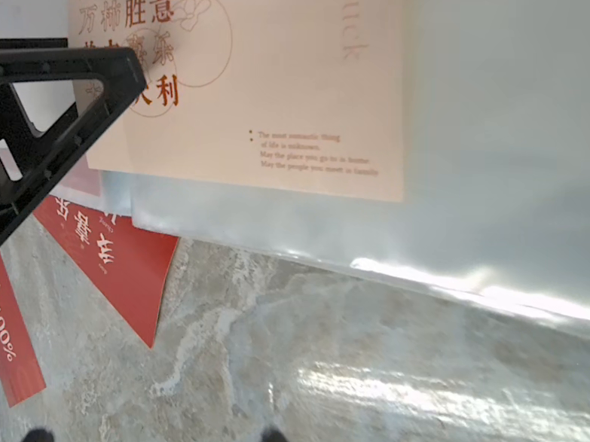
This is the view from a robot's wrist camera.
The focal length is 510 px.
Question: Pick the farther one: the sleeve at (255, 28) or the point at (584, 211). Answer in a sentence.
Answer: The sleeve at (255, 28) is further.

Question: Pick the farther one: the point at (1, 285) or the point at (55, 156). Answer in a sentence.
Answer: The point at (1, 285) is further.

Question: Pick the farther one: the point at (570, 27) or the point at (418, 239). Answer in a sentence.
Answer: The point at (418, 239) is further.

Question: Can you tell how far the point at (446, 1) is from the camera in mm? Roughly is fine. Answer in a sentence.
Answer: The depth is 147 millimetres.

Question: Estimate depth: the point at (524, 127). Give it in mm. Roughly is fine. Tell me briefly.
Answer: Somewhere near 147 millimetres.

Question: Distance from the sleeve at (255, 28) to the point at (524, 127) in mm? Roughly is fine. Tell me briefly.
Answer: Just about 85 millimetres.

